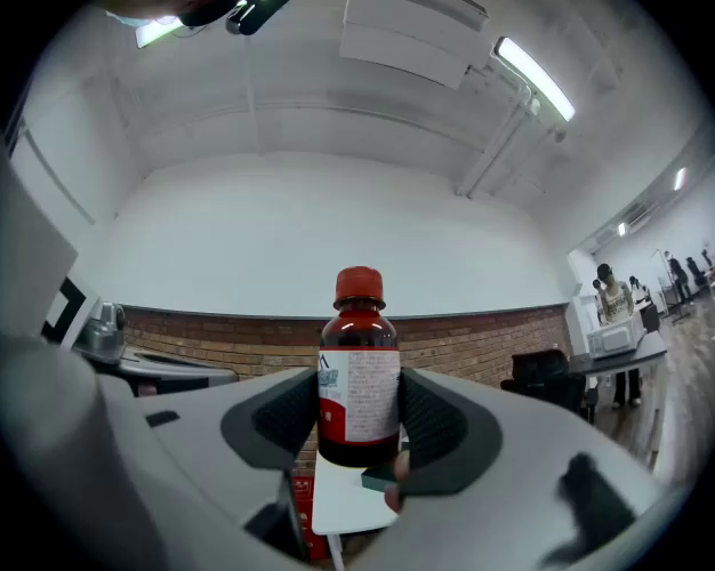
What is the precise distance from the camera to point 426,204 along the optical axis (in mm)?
1473

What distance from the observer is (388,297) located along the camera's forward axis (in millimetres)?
1010

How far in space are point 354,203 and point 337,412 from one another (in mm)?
1409

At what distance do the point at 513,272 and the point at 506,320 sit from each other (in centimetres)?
48.7

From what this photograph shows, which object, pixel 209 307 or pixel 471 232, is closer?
pixel 209 307

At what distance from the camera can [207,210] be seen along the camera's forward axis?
1059 millimetres

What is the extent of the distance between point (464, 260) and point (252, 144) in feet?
7.701

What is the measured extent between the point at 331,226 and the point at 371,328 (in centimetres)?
116.1

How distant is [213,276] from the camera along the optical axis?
0.875 meters

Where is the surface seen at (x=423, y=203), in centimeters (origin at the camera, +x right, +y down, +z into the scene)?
(61.3, -76.5, 146.8)

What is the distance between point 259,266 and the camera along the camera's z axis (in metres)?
0.951

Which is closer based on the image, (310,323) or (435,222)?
(310,323)

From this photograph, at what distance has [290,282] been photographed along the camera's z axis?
37.23 inches

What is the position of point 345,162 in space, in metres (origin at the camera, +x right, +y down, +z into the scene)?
(-0.126, -1.253, 1.543)

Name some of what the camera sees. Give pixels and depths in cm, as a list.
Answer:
- bottle (360,370): 8.9 cm

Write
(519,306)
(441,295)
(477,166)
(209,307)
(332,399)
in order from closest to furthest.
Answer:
(332,399) < (209,307) < (441,295) < (519,306) < (477,166)

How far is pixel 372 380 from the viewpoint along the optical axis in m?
0.088

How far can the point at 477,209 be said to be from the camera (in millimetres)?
1663
